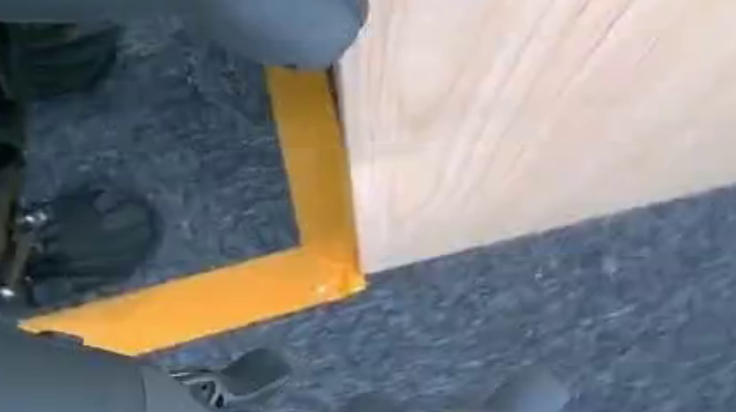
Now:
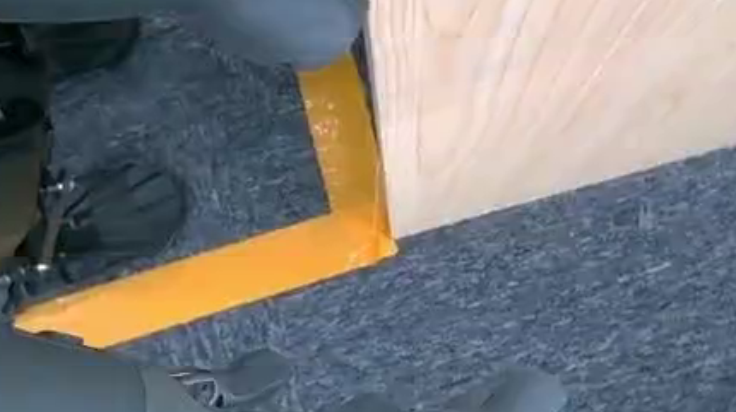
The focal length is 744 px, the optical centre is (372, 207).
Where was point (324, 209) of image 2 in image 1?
[294, 242]
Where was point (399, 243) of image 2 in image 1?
[368, 278]
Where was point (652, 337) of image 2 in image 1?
[613, 380]
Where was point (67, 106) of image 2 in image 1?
[40, 129]
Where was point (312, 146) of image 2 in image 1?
[285, 178]
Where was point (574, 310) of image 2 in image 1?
[537, 351]
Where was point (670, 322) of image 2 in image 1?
[630, 366]
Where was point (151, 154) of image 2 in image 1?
[122, 180]
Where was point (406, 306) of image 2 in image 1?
[373, 342]
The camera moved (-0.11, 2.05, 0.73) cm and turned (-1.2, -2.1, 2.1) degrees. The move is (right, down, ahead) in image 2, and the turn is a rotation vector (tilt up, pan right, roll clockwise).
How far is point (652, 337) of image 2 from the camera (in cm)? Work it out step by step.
In image 1: (613, 380)
Lens distortion: small
With the camera's turn undone = (613, 380) rotated by (1.2, 2.1, -2.1) degrees = (648, 356)
Shift in y = 356 − 337 = 19 px
Pixels from centre = 356 − 207 = 149 px
Depth = (focal length × move down − pixels from centre × move ahead) ÷ shift = (744 × 2.05 − 149 × 0.73) ÷ 19 = (1525.2 − 108.77) ÷ 19 = 1416.43 ÷ 19 = 74.5 cm
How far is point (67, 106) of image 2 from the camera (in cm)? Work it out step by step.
In image 1: (40, 129)
Lens distortion: small
With the camera's turn undone = (40, 129) rotated by (1.2, 2.1, -2.1) degrees = (69, 126)
Shift in y = 126 − 106 = 20 px
Pixels from centre = 126 − 207 = -81 px
Depth = (focal length × move down − pixels from centre × move ahead) ÷ shift = (744 × 2.05 − (-81) × 0.73) ÷ 20 = (1525.2 − (-59.13)) ÷ 20 = 1584.33 ÷ 20 = 79.2 cm
